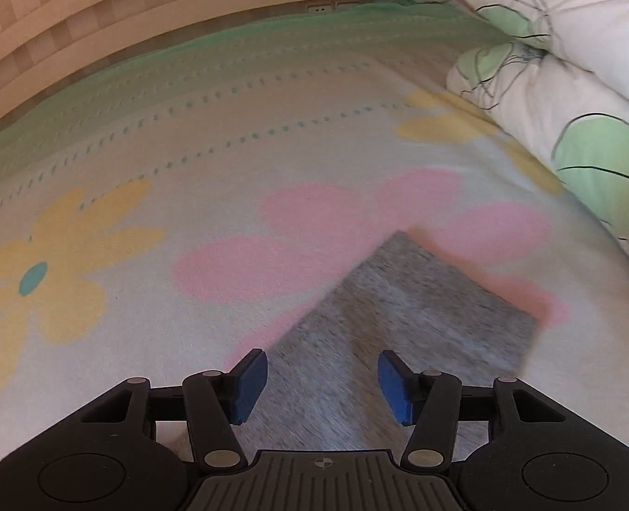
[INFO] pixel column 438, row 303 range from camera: 0.216 meters.
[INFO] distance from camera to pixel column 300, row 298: 0.228 meters.
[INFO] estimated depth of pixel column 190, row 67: 0.537 meters.
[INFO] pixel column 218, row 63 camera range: 0.530 meters.
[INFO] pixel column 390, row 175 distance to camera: 0.304 meters.
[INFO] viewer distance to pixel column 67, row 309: 0.236 meters.
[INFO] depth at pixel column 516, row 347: 0.190 meters.
